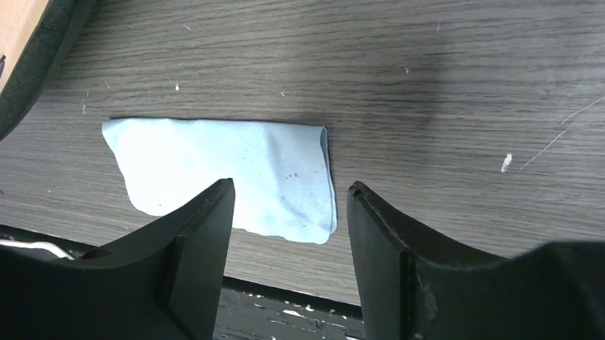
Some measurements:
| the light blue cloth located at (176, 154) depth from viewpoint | 20.7 cm. |
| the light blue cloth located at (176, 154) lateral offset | Left 6.5 cm. |
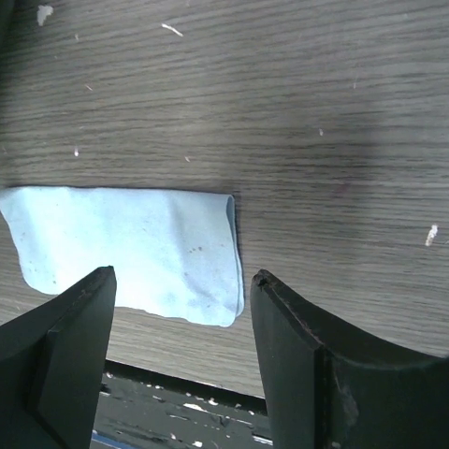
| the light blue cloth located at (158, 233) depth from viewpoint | 19.5 cm. |
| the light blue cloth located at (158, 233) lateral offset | Left 1.1 cm. |
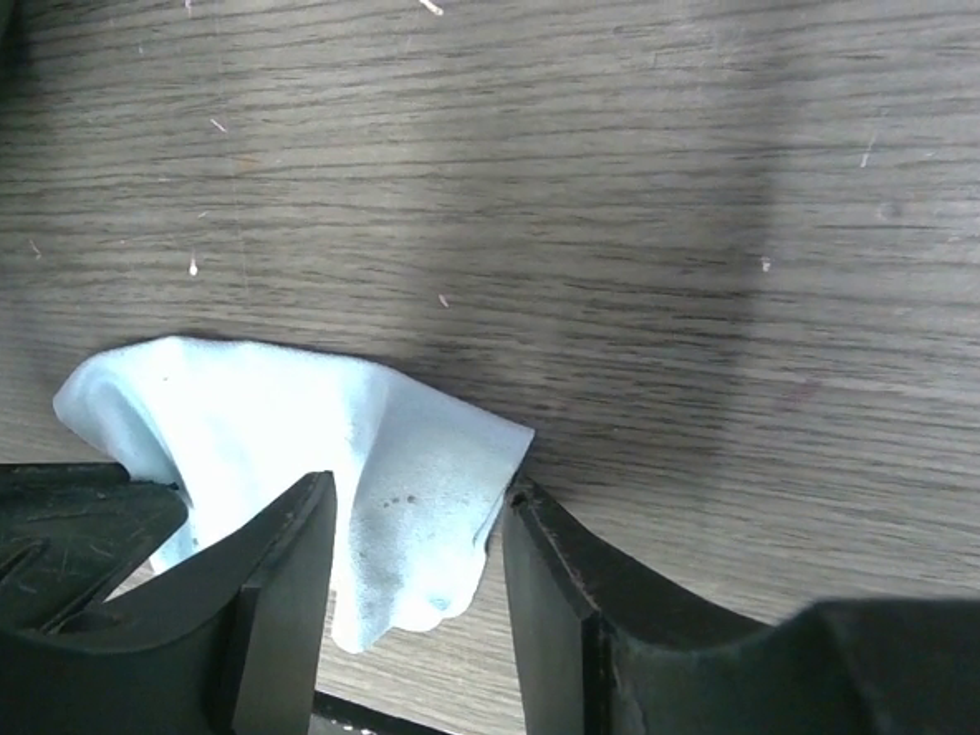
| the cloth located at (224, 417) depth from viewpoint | 17.3 cm. |
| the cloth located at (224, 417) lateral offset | Left 4.6 cm. |
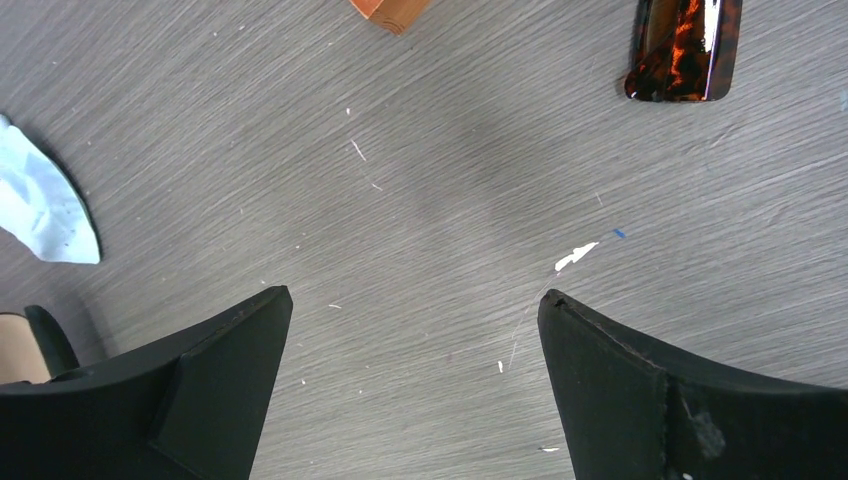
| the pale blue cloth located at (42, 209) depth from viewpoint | 35.7 cm. |
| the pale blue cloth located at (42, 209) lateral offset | Left 31.1 cm. |
